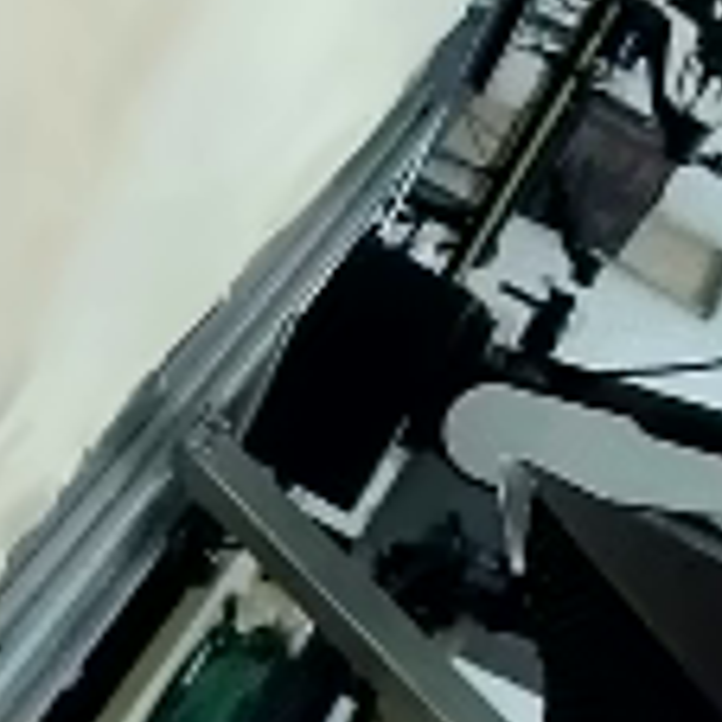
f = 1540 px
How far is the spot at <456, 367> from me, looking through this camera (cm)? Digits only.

78.9

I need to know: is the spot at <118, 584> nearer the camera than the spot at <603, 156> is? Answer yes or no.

Yes

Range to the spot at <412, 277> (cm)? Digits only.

81.1

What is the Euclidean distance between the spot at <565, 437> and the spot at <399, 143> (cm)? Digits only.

21.1

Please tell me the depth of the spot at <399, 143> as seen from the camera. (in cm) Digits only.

88.5

